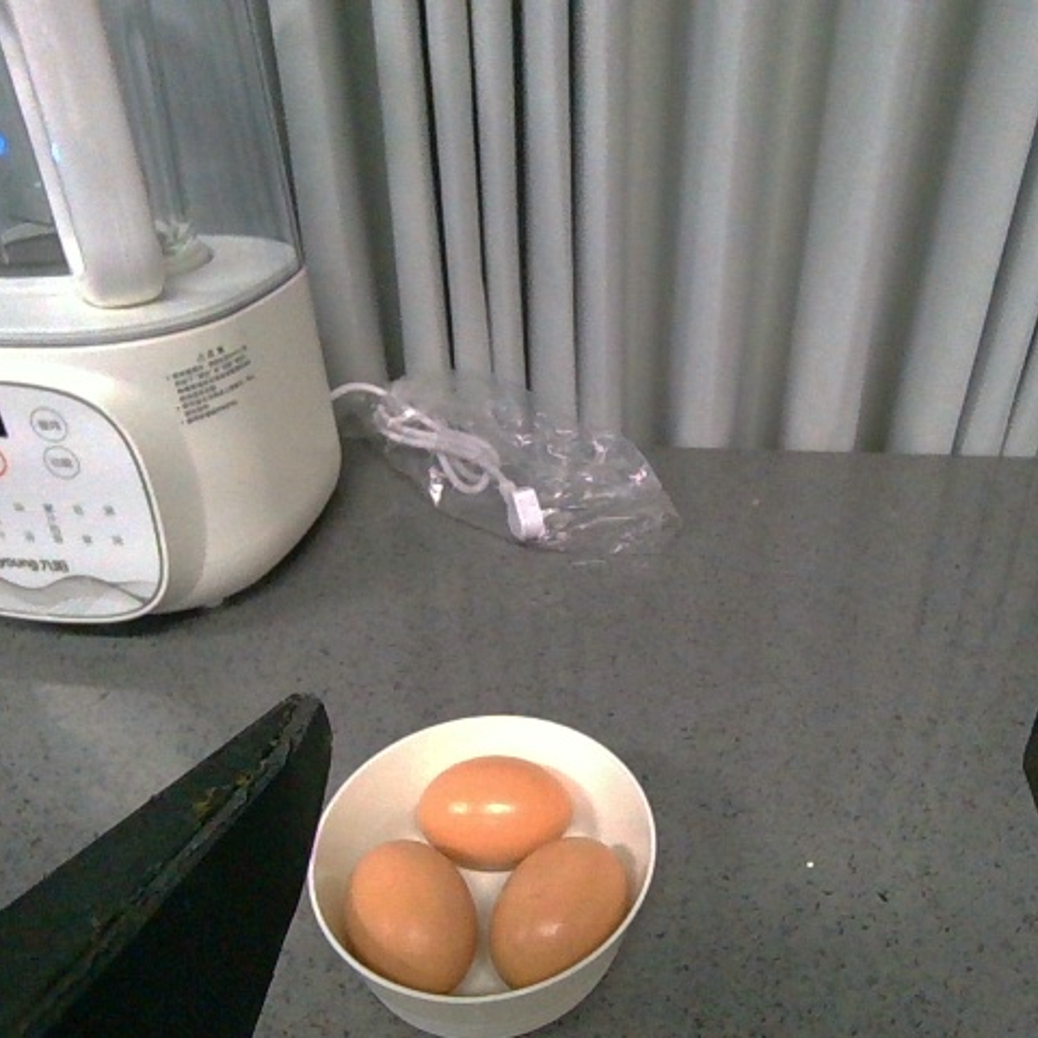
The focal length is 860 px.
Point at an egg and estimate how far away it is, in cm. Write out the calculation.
Location: (407, 913)
Endpoints: (399, 982), (426, 846)
Size in the image = √((426 - 399)² + (982 - 846)²) = 139 px
Physical size ≈ 4.4 cm
Depth = focal length · physical size / size in the image = 860 · 4.4 / 139 = 27.2 cm
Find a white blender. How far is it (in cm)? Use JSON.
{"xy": [120, 433], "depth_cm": 38.9}
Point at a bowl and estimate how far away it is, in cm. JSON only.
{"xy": [368, 812], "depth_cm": 31.9}
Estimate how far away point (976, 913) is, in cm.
32.4
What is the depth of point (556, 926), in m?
0.27
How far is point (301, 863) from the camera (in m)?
0.10
